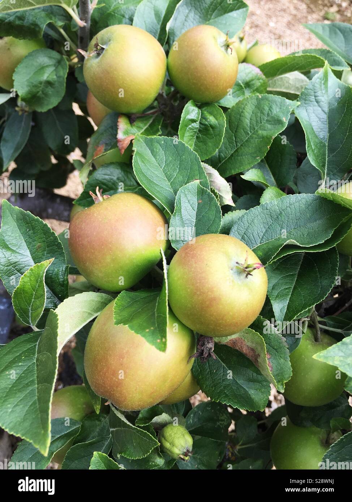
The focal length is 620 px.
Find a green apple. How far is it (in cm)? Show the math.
Pixel: (135, 362)
Edge pixels: (84, 360), (190, 364)
Apparent size = sqrt((190 - 84)**2 + (364 - 360)**2) = 106 px
True size ~ 6.8 cm
Distance = focal length * true size / apparent size = 620 * 6.8 / 106 = 39.8 cm
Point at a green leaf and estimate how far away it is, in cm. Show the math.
Pixel: (250, 131)
Edge pixels: (219, 172), (279, 96)
Apparent size = sqrt((279 - 219)**2 + (172 - 96)**2) = 97 px
True size ~ 7.6 cm
Distance = focal length * true size / apparent size = 620 * 7.6 / 97 = 48.6 cm
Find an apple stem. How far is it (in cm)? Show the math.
Pixel: (316, 325)
Edge pixels: (313, 308), (318, 342)
Apparent size = sqrt((318 - 313)**2 + (342 - 308)**2) = 34 px
True size ~ 2.7 cm
Distance = focal length * true size / apparent size = 620 * 2.7 / 34 = 49.2 cm
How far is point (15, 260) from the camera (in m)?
0.457
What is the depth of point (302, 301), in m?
0.433
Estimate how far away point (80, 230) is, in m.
0.414
